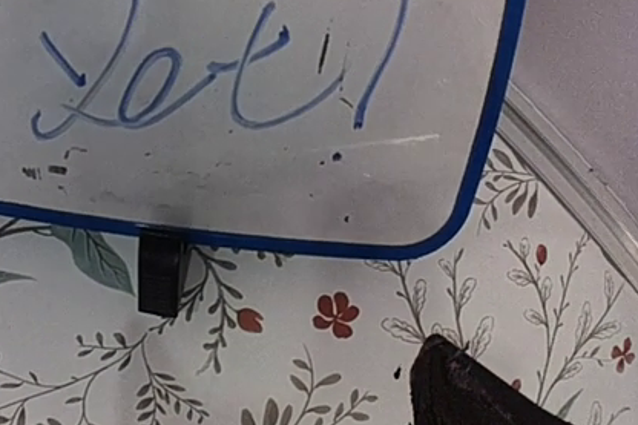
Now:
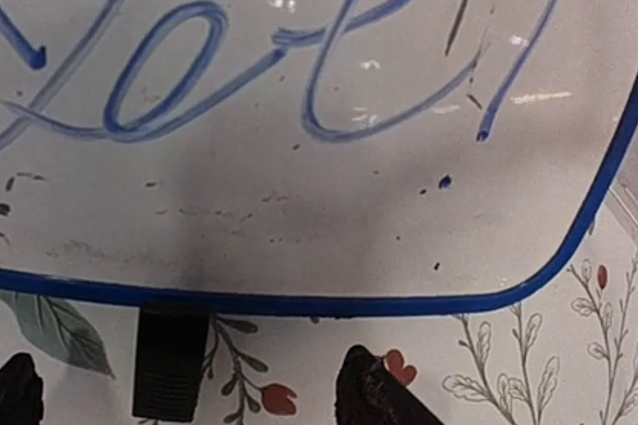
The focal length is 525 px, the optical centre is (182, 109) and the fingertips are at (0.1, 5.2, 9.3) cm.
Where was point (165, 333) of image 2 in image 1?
[153, 247]
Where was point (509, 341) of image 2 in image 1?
[444, 297]
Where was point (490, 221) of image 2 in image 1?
[380, 187]
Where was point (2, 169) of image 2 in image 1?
[62, 145]
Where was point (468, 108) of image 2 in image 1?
[342, 107]
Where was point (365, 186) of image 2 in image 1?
[280, 158]
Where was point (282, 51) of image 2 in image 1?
[214, 75]
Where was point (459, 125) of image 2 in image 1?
[338, 118]
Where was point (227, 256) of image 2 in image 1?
[198, 203]
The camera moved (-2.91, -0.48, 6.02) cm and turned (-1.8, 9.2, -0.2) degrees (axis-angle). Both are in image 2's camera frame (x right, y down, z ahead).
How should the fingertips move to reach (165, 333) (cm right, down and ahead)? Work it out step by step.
In image 1: (153, 247)
Lens distortion: too large to triangulate
Depth ≈ 9.2 cm
Right of the camera ≈ -0.3 cm
Down from the camera ≈ 4.2 cm
Offset = (right, down, depth) − fingertips = (-0.3, 4.2, 9.2) − (0.1, 5.2, 9.3) = (-0.4, -1.0, -0.1) cm
Between the fingers? yes
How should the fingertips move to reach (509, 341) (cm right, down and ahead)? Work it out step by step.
In image 1: (444, 297)
Lens distortion: too large to triangulate
Depth ≈ 12.5 cm
Right of the camera ≈ 9.8 cm
Down from the camera ≈ 6.9 cm
Offset = (right, down, depth) − fingertips = (9.8, 6.9, 12.5) − (0.1, 5.2, 9.3) = (9.7, 1.7, 3.2) cm
Between the fingers? no
